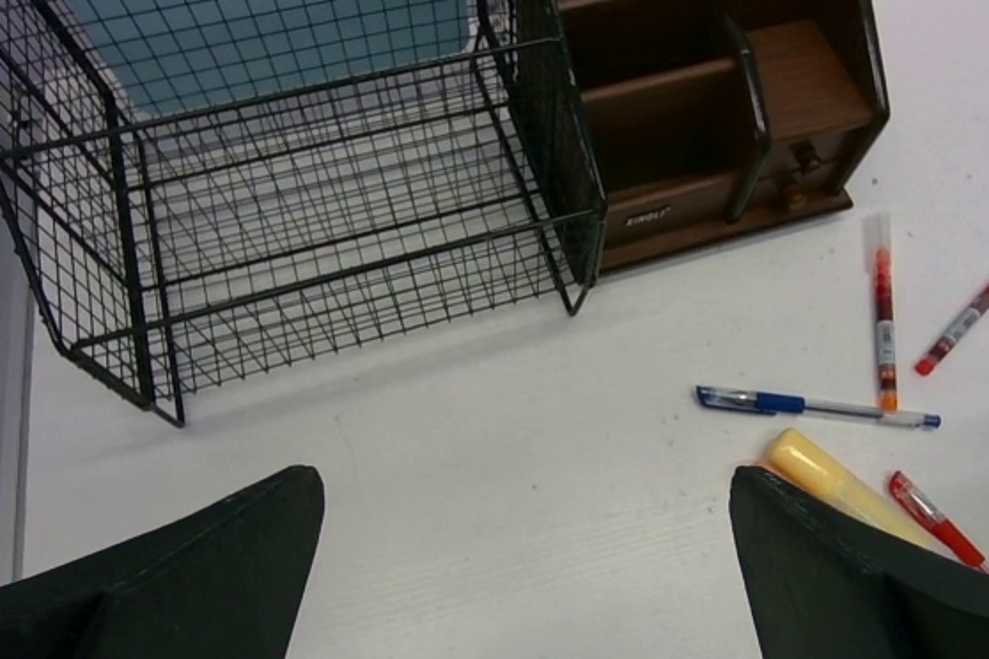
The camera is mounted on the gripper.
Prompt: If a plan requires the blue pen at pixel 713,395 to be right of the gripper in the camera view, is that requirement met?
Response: yes

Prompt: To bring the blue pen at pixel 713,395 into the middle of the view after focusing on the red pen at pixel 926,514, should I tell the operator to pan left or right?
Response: left

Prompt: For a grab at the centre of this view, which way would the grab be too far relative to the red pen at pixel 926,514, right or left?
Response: left

